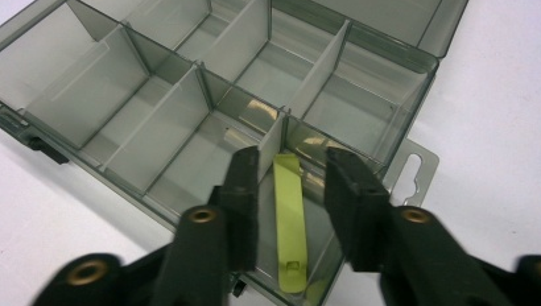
**Question:** farther from camera: the point at x=335, y=268 than the yellow-green plastic strip @ x=289, y=227?
1: Yes
2: No
**Answer:** 2

**Question:** How far is the point at x=100, y=65 from where the picture was taken?
1: 8 cm
2: 14 cm
**Answer:** 2

**Question:** How distant is the point at x=193, y=67 from the yellow-green plastic strip @ x=289, y=227?
1: 9 cm
2: 4 cm
**Answer:** 1

**Question:** Estimate the distance between the camera and the point at x=313, y=265.
1: 14 cm
2: 8 cm
**Answer:** 1

**Question:** Camera distance of the point at x=420, y=75?
1: 7 cm
2: 32 cm
3: 15 cm
**Answer:** 3

**Question:** Identify whichever of the point at x=116, y=122 and the point at x=98, y=46 lies farther from the camera.
1: the point at x=98, y=46
2: the point at x=116, y=122
**Answer:** 2

**Question:** Depth reading at the point at x=193, y=67?
1: 13 cm
2: 9 cm
3: 20 cm
4: 6 cm
**Answer:** 1

**Question:** Estimate the real-world distance between the point at x=100, y=65 and the point at x=335, y=268.
1: 14 cm
2: 5 cm
3: 9 cm
4: 24 cm
**Answer:** 1

